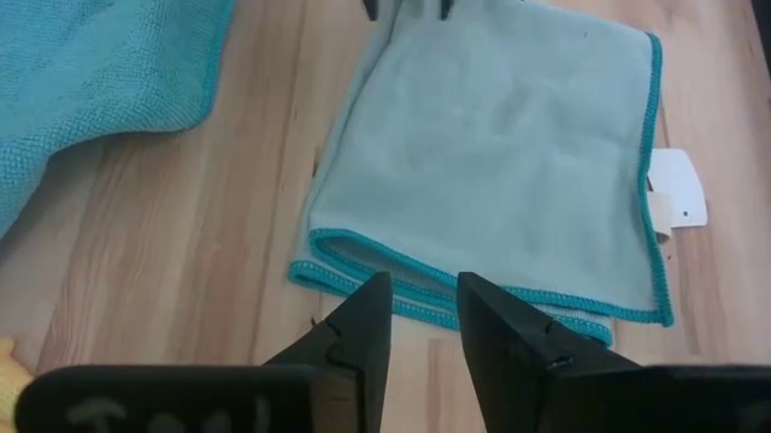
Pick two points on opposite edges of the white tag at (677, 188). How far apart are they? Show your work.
True size ≈ 4.9 cm
Endpoints: (660, 149), (693, 225)
Size in pixels = √((693 − 660)² + (225 − 149)²) = 83 px
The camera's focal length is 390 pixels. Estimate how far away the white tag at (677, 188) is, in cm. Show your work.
Distance from the camera = focal length × true size ÷ size in pixels = 390 × 4.9 ÷ 83 = 23.0 cm
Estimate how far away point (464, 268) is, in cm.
19.2
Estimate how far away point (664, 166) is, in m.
0.24
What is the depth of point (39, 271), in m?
0.15
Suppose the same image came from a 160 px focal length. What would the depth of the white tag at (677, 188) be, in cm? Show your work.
Distance from the camera = focal length × true size ÷ size in pixels = 160 × 4.9 ÷ 83 = 9.4 cm
